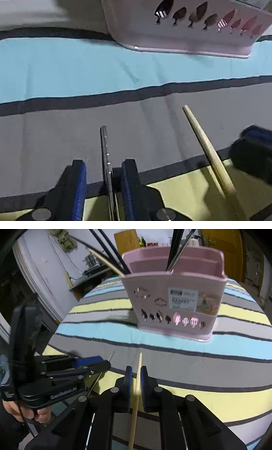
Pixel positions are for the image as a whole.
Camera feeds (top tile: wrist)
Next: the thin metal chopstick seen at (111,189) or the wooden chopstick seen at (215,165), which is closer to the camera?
the thin metal chopstick
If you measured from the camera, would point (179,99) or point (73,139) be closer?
point (73,139)
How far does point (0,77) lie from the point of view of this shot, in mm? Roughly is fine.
approximately 127 mm
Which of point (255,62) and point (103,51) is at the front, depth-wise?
point (103,51)
